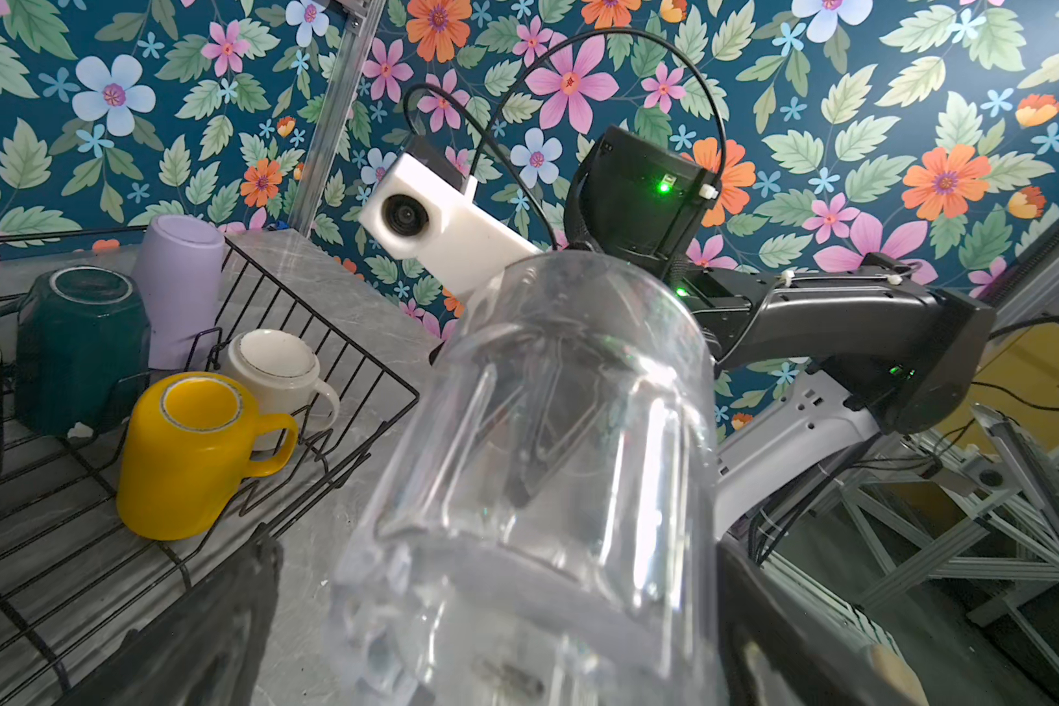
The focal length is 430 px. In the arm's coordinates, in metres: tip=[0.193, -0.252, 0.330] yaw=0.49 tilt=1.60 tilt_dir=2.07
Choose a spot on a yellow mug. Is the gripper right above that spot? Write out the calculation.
Yellow mug: pixel (192, 453)
Where the gripper would land: below the picture
Error right in the picture ≈ -0.127 m
Error up in the picture ≈ 0.171 m
Picture right, in the arm's axes = (cos(yaw), sin(yaw)) = (cos(0.49), sin(0.49)) = (0.882, 0.471)
Picture up, in the arm's axes = (-sin(yaw), cos(yaw)) = (-0.471, 0.882)
Move = error right * picture right + error up * picture up = -0.127 * (0.882, 0.471) + 0.171 * (-0.471, 0.882) = (-0.193, 0.091) m
New position = tip + move = (0.193, -0.252) + (-0.193, 0.091) = (0.000, -0.161) m
Length of the move = sqrt((-0.193)^2 + 0.091^2) = 0.213 m
Lined up (within 0.02 m)? 0.213 >= 0.02, so no
